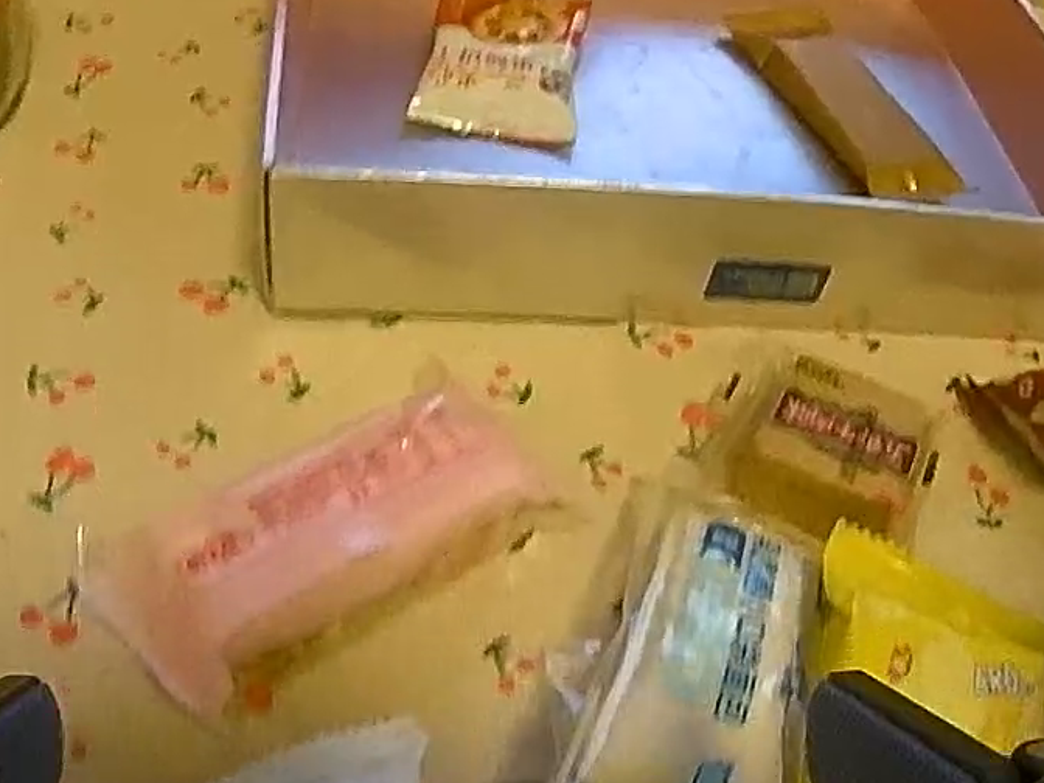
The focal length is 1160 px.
Any idea how far the pink packet seen at <222, 581> is from the silver box seen at <696, 202> (centimeters)? Tell me briefly.
Estimated: 13.9 centimeters.
Does the pink packet fit in 2 centimeters of space side to side?
nope
Of the pink packet and the silver box, which has the smaller depth? Answer in a sentence.
The pink packet is closer.
Please estimate the real-world length of the pink packet, taking its longest visible dimension. (Unit: centimeters) Tell me briefly.
Roughly 8.9 centimeters.
